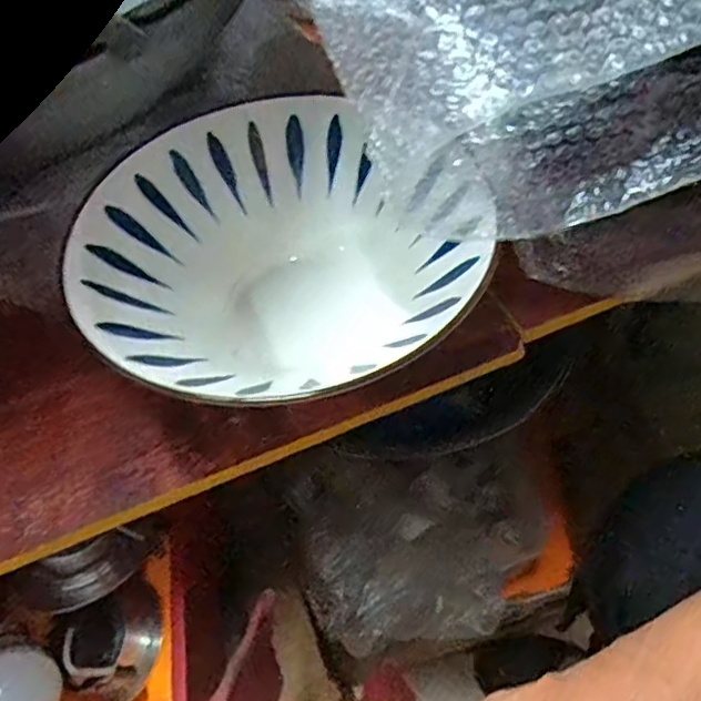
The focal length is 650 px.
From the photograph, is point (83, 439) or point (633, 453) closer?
point (83, 439)

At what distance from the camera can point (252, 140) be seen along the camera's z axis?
355 millimetres

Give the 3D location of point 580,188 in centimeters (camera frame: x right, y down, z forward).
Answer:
(8.8, -6.2, 24.7)

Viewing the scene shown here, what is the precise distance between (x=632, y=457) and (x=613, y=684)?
448 millimetres

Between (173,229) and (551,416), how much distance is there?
0.457m

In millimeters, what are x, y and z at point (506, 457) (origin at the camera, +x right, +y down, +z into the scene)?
(162, 111, 674)

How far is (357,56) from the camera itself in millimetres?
228

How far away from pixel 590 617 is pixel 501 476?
0.523 ft

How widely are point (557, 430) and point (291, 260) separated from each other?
1.348 feet

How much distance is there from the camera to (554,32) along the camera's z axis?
0.194 metres

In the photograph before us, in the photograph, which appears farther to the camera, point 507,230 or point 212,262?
point 212,262

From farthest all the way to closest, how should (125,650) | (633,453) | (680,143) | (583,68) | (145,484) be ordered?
1. (633,453)
2. (125,650)
3. (145,484)
4. (680,143)
5. (583,68)

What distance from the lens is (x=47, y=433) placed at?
0.320m

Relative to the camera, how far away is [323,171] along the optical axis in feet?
1.174

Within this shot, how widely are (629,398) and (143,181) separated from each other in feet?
1.644

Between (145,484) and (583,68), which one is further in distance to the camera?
(145,484)

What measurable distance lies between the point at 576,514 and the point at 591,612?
0.315 ft

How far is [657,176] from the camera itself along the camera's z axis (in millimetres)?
245

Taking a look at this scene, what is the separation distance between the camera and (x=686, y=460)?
62.8 cm

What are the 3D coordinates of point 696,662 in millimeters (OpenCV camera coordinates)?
(125, 113, 234)

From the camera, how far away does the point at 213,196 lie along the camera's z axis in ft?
1.155

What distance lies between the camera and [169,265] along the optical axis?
0.333m

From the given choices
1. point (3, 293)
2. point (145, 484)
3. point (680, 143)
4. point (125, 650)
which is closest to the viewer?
point (680, 143)
